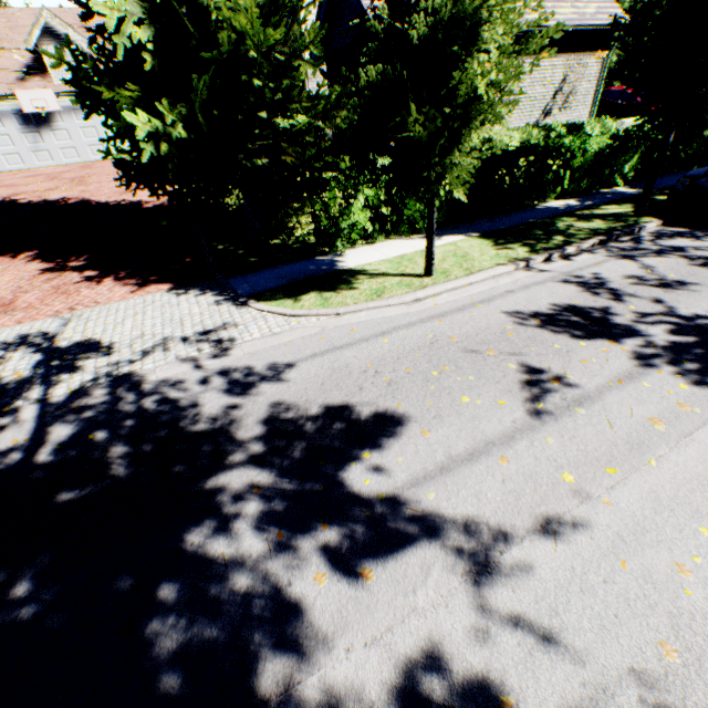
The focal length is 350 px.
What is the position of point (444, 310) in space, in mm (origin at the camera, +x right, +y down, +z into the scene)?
(1684, -816, 6613)

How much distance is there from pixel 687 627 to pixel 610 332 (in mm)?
4180

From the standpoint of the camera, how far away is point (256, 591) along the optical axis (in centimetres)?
295

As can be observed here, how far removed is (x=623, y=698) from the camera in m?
2.28

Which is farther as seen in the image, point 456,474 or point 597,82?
point 597,82

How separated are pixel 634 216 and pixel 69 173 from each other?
83.5 ft

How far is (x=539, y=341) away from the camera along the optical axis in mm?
5566

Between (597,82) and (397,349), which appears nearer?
(397,349)

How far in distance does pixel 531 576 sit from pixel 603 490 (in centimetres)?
123

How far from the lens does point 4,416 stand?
16.4ft

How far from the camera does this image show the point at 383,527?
3.31 metres

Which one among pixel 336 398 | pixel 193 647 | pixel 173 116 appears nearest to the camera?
pixel 193 647

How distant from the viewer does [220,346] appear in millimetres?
6051

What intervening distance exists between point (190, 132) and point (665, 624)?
9.57 metres

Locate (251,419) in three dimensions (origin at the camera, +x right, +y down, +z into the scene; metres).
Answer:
(-1.32, 0.85, 4.58)

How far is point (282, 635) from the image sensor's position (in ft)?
8.81

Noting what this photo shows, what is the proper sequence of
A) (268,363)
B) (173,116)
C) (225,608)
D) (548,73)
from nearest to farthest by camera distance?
1. (225,608)
2. (268,363)
3. (173,116)
4. (548,73)

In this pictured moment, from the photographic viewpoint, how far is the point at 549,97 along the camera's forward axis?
14.1m

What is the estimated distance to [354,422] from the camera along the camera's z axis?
4.42 m

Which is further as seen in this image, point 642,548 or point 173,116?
point 173,116

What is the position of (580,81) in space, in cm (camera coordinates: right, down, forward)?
(919, -1107, 1438)

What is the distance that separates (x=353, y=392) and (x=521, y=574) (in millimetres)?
2732

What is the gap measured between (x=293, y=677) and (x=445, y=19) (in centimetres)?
688
